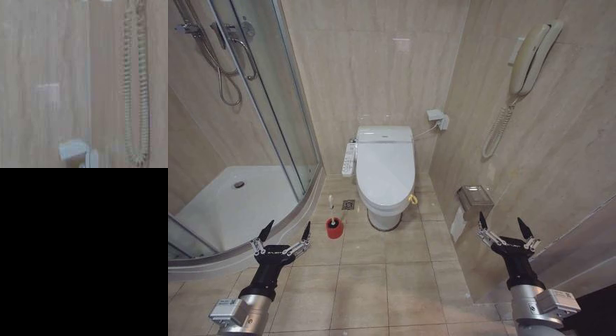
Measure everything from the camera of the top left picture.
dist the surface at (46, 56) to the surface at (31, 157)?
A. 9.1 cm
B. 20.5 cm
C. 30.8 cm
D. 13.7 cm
C
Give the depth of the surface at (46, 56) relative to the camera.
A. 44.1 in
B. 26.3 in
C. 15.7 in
A
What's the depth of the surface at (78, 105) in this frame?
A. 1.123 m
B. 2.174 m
A
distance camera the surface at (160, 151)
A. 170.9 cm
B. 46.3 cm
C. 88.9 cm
B
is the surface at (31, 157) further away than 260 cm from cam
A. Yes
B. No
B
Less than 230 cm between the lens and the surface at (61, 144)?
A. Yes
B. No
A
